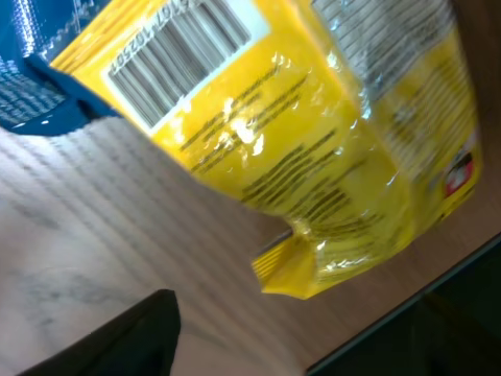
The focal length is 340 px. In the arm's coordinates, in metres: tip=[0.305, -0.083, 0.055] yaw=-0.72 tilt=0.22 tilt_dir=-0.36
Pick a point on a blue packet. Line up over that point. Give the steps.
Blue packet: at (9, 72)
Where the gripper would land: (261, 209)
Gap right in the image ≈ -0.071 m
Gap up in the image ≈ 0.061 m
Image right, in the arm's axes = (cos(yaw), sin(yaw)) = (cos(-0.72), sin(-0.72)) = (0.752, -0.659)
Image up, in the arm's axes = (-sin(yaw), cos(yaw)) = (0.659, 0.752)
Move = gap right × image right + gap up × image up = -0.071 × (0.752, -0.659) + 0.061 × (0.659, 0.752) = (-0.013, 0.093) m
New position = tip + move = (0.305, -0.083) + (-0.013, 0.093) = (0.292, 0.010) m
Length of the move = √((-0.013)² + 0.093²) = 0.094 m
Lined up to begin with (within 0.02 m)? 0.094 ≥ 0.02, so no
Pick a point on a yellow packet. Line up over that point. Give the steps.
Yellow packet: at (312, 136)
Where the gripper would land: (261, 209)
Gap right in the image ≈ 0.008 m
Gap up in the image ≈ 0.047 m
Image right, in the arm's axes = (cos(yaw), sin(yaw)) = (cos(-0.72), sin(-0.72)) = (0.752, -0.659)
Image up, in the arm's axes = (-sin(yaw), cos(yaw)) = (0.659, 0.752)
Move = gap right × image right + gap up × image up = 0.008 × (0.752, -0.659) + 0.047 × (0.659, 0.752) = (0.037, 0.030) m
New position = tip + move = (0.305, -0.083) + (0.037, 0.030) = (0.342, -0.053) m
Length of the move = √(0.037² + 0.030²) = 0.048 m
Lined up to begin with (within 0.02 m)? 0.048 ≥ 0.02, so no
